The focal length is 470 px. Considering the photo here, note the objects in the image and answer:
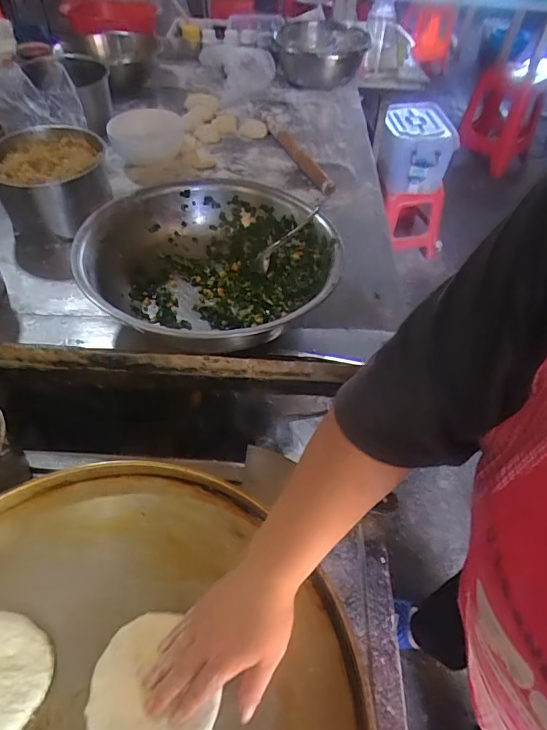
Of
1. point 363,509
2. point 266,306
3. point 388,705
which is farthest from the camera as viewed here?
point 266,306

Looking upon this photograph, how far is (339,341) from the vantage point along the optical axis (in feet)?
2.406

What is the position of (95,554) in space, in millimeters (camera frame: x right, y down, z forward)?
(-202, 214, 537)

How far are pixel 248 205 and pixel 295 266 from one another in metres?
0.161

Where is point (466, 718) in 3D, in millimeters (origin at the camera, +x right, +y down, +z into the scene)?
(413, 754, 1013)

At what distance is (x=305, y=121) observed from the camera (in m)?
1.223

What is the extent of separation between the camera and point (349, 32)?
4.505ft

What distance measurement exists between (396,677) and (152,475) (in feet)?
1.177

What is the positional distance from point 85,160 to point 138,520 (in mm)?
686

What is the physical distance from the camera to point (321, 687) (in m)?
0.475

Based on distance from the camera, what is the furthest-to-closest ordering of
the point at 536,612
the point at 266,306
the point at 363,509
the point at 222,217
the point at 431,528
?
the point at 431,528
the point at 222,217
the point at 266,306
the point at 363,509
the point at 536,612

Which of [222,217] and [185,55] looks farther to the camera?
[185,55]

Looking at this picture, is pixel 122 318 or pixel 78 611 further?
pixel 122 318

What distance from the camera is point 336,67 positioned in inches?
51.64

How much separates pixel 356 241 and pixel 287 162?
31.0 cm

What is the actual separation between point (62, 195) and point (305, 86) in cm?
86.7

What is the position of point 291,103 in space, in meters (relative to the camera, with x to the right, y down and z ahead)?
(0.047, -0.698, 1.268)

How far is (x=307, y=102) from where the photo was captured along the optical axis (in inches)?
51.02

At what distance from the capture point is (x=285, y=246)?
79.5cm

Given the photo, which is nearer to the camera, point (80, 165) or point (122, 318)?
point (122, 318)

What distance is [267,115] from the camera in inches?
47.92

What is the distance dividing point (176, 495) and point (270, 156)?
0.839m

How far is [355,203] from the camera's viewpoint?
0.987 meters
